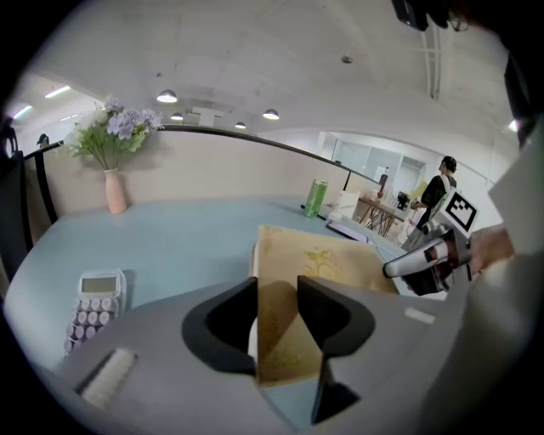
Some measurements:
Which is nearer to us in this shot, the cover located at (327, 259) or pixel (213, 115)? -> The cover located at (327, 259).
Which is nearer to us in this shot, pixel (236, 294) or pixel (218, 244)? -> Pixel (236, 294).
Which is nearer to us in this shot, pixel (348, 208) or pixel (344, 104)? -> Pixel (348, 208).
